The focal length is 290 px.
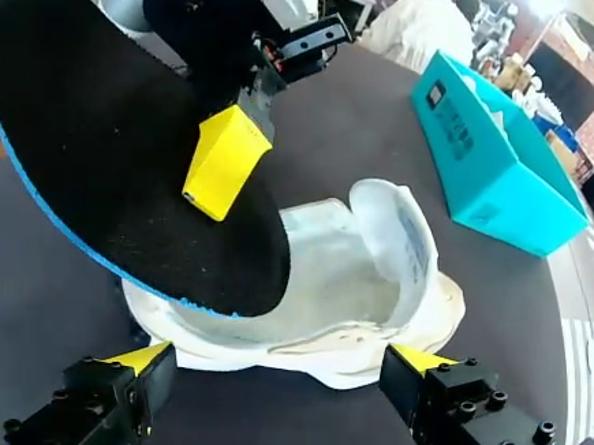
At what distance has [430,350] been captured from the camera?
0.207 meters

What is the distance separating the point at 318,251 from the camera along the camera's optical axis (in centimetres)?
19.1

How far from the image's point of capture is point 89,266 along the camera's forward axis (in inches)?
8.19

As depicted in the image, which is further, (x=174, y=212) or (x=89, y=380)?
(x=174, y=212)

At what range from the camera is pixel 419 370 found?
7.7 centimetres

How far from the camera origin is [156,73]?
0.096 meters

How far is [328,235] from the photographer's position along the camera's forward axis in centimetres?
18.2

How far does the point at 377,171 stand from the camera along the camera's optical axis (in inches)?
15.20

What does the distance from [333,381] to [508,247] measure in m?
0.404

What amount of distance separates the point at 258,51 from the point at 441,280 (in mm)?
229

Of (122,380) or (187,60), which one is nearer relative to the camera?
(122,380)

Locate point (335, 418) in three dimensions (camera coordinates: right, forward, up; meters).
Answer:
(0.035, 0.200, -0.164)

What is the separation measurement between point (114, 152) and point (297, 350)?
0.118 metres

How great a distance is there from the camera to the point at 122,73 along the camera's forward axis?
0.080m

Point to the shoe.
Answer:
(372, 277)

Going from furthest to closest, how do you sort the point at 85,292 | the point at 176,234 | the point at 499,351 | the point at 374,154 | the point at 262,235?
the point at 374,154
the point at 499,351
the point at 85,292
the point at 262,235
the point at 176,234

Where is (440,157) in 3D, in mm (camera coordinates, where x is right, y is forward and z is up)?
(243, 438, 113)

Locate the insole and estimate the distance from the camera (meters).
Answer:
(100, 139), 0.070 meters

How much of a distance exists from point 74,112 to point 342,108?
446 millimetres
